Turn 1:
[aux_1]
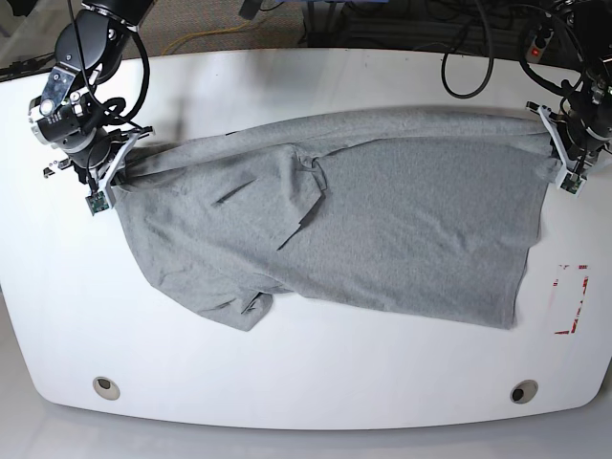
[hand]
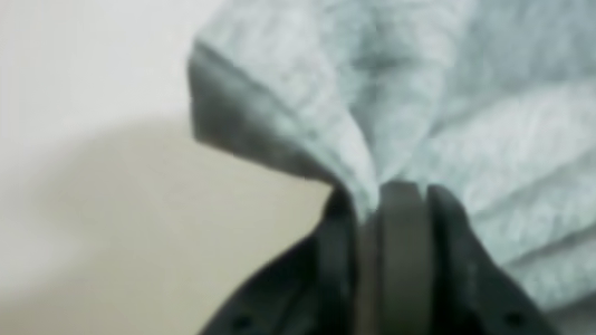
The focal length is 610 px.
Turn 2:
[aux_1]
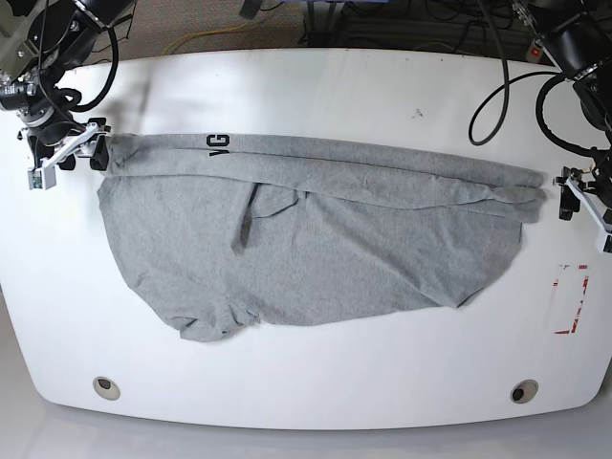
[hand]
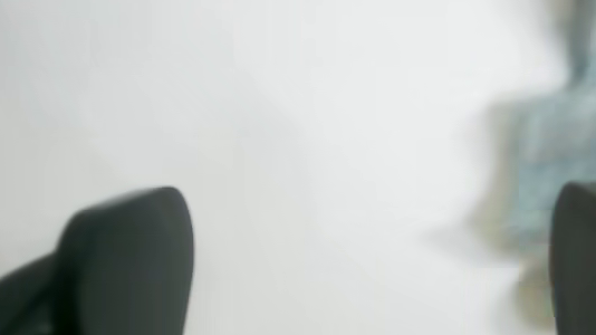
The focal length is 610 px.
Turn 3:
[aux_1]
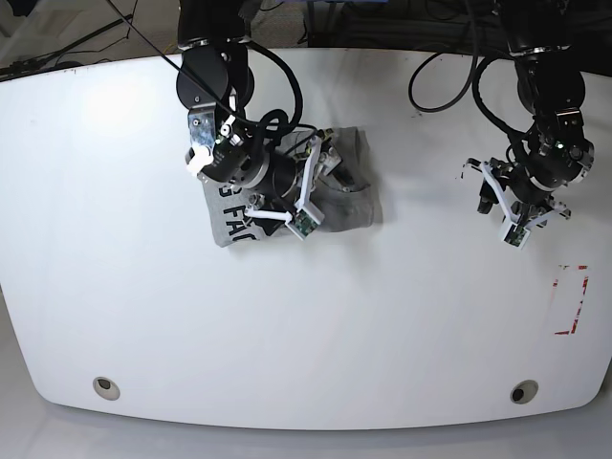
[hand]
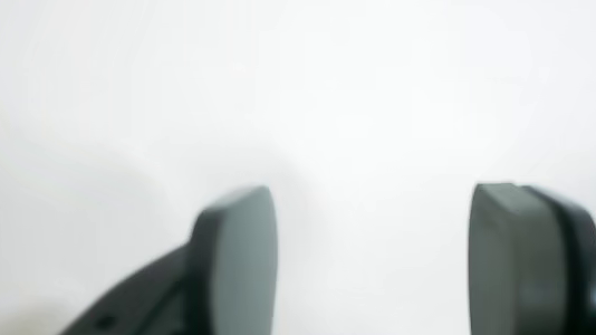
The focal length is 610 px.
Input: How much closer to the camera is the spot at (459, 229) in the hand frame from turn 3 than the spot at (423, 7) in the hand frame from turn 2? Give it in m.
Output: 0.064 m
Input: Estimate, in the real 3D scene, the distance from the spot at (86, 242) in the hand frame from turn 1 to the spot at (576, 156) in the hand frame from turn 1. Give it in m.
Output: About 0.223 m
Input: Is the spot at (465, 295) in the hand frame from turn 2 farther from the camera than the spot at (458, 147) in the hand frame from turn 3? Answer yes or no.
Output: Yes
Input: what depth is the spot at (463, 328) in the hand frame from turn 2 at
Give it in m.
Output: About 0.227 m
